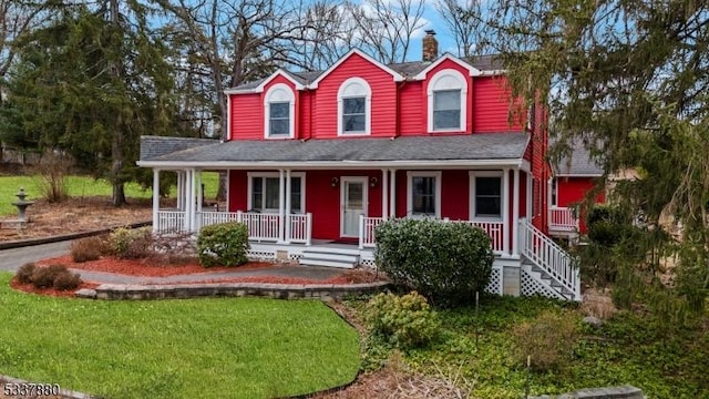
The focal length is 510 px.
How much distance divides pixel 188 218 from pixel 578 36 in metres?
11.5

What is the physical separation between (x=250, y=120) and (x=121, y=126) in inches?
409

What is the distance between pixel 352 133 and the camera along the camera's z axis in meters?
15.2

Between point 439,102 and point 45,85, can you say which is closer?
point 439,102

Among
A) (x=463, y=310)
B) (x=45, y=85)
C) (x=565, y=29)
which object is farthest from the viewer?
(x=45, y=85)

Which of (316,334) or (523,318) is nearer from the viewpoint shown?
(316,334)

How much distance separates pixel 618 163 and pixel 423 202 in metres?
6.71

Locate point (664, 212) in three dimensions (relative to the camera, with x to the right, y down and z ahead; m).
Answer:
(3.78, 0.16, 6.28)

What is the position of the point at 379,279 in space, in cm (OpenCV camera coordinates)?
(54, 174, 1117)

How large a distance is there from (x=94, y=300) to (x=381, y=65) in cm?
956

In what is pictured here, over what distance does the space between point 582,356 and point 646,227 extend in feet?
7.16

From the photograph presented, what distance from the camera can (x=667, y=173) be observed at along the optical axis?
19.9ft

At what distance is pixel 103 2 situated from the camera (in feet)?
81.0

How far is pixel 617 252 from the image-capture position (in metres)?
7.10

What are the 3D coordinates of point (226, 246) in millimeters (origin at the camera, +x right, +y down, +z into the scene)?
(-3250, 1196, 13062)

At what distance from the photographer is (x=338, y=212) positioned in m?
14.9

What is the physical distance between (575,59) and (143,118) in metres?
21.9

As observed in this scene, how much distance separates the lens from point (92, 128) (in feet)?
76.0

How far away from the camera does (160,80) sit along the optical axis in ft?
80.2

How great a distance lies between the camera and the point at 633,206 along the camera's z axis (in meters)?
7.16

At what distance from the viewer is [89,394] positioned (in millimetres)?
5504

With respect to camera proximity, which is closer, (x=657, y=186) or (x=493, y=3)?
(x=657, y=186)

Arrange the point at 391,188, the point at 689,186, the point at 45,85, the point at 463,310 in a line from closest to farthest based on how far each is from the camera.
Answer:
the point at 689,186 → the point at 463,310 → the point at 391,188 → the point at 45,85
